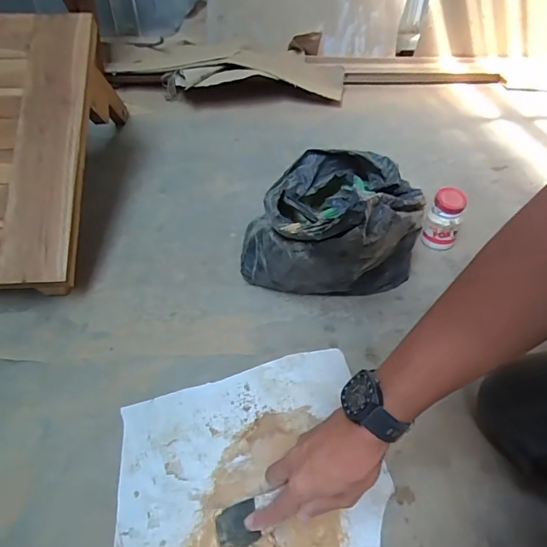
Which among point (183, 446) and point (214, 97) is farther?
point (214, 97)

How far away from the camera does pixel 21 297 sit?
0.697 m

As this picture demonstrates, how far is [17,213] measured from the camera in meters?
0.675

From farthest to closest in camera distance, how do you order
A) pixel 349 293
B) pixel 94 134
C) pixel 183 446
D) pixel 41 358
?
1. pixel 94 134
2. pixel 349 293
3. pixel 41 358
4. pixel 183 446

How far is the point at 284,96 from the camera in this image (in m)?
1.261

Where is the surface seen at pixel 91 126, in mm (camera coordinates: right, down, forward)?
(-462, -374, 1116)

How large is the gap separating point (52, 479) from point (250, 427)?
233 millimetres

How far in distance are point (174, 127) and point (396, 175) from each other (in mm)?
713

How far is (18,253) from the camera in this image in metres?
0.641

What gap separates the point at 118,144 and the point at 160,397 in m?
0.749

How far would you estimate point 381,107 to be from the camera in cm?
130.1

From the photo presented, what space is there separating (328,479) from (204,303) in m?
0.385

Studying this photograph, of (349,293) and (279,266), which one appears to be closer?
(279,266)

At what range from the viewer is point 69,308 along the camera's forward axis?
0.682m

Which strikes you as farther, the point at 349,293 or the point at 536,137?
the point at 536,137

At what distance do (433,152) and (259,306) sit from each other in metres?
0.667

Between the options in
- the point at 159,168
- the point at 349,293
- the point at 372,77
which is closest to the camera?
the point at 349,293

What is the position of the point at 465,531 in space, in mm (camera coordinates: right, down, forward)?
(201, 270, 460)

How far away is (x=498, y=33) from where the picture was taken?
137.4cm

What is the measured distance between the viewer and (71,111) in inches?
29.73

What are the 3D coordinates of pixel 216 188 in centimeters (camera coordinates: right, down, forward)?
(-12.6, -18.9, 96.7)

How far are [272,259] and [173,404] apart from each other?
240 millimetres

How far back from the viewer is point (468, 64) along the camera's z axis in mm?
1413
